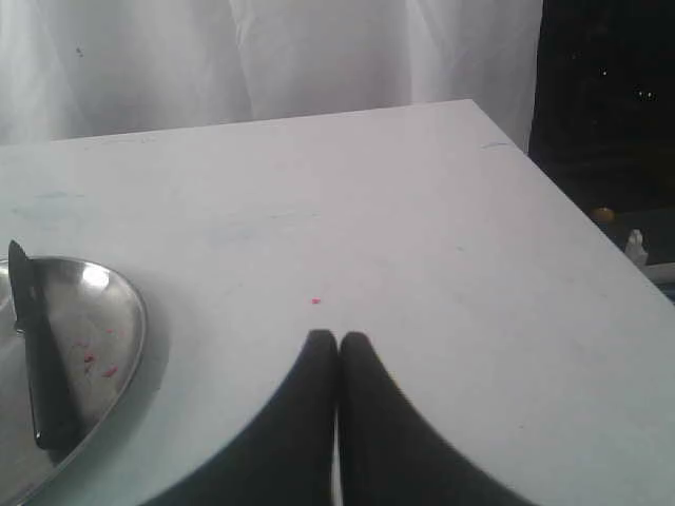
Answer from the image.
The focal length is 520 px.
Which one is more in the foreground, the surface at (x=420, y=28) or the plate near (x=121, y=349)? The plate near (x=121, y=349)
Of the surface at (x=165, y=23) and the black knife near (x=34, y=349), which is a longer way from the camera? The surface at (x=165, y=23)
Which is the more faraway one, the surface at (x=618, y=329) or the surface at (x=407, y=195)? The surface at (x=407, y=195)
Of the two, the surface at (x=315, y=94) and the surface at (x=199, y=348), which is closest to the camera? The surface at (x=199, y=348)
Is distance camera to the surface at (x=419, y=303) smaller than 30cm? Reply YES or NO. NO
